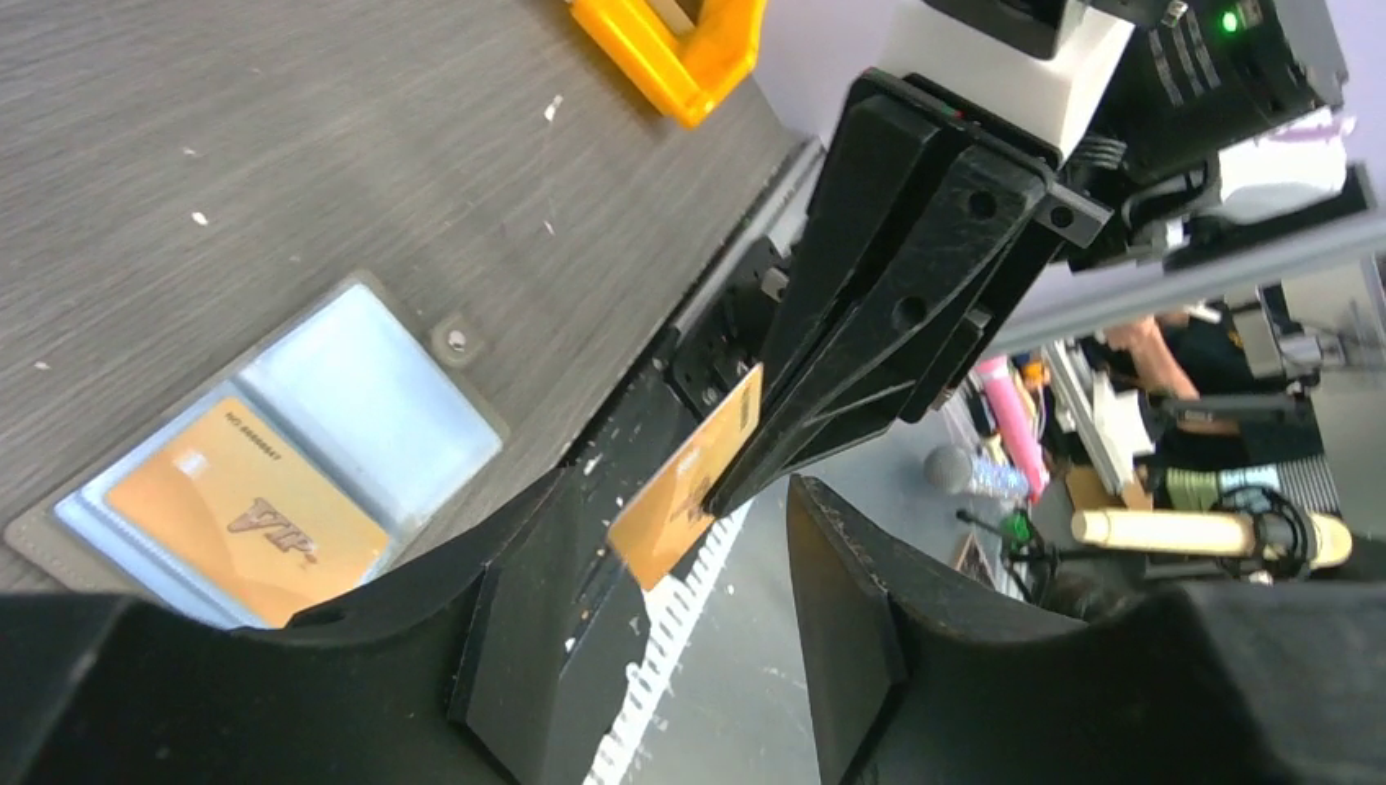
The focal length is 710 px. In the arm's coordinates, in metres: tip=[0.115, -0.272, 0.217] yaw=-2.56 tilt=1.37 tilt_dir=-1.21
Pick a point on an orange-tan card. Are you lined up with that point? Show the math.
Orange-tan card: at (661, 524)
Spot straight below the gripper: (314, 575)
Offset right in the picture ≈ 0.023 m
Offset up in the picture ≈ -0.001 m
Picture right, in the arm's axes = (cos(yaw), sin(yaw)) = (cos(-2.56), sin(-2.56)) = (-0.836, -0.549)
Picture up, in the arm's axes = (-sin(yaw), cos(yaw)) = (0.549, -0.836)
Move = offset right × picture right + offset up × picture up = 0.023 × (-0.836, -0.549) + (-0.001) × (0.549, -0.836) = (-0.020, -0.012) m
Goal = tip + move = (0.115, -0.272) + (-0.020, -0.012) = (0.095, -0.284) m
Distance to move = √((-0.020)² + (-0.012)²) = 0.023 m
Lined up (within 0.02 m)? 0.023 ≥ 0.02, so no
